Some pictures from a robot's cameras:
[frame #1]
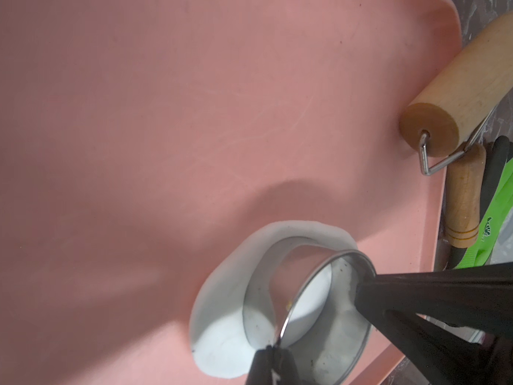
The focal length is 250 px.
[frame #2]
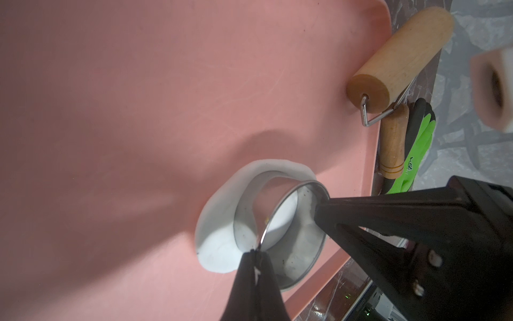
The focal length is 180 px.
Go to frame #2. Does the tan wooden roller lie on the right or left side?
right
